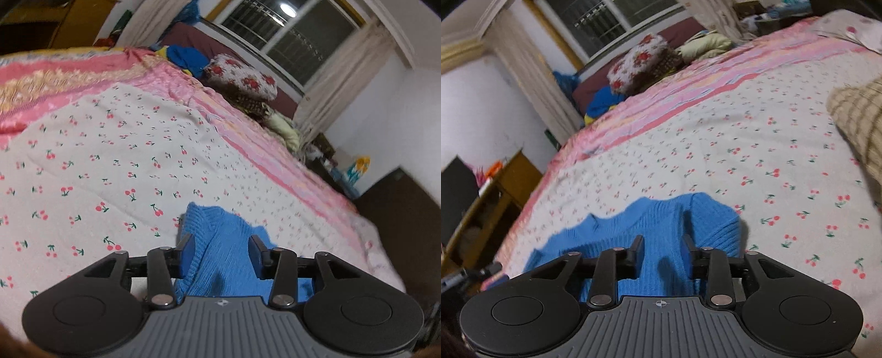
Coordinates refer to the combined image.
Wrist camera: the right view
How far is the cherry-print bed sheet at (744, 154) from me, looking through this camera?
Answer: The cherry-print bed sheet at (744, 154) sits about 27.5 centimeters away.
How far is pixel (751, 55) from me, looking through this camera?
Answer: Pixel (751, 55) sits about 58.9 centimeters away.
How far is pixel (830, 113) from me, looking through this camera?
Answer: Pixel (830, 113) sits about 21.7 centimeters away.
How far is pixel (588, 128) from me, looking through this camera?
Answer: Pixel (588, 128) sits about 113.6 centimeters away.
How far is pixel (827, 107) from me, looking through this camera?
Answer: Pixel (827, 107) sits about 22.9 centimeters away.
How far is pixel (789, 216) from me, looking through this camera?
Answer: Pixel (789, 216) sits about 17.1 centimeters away.
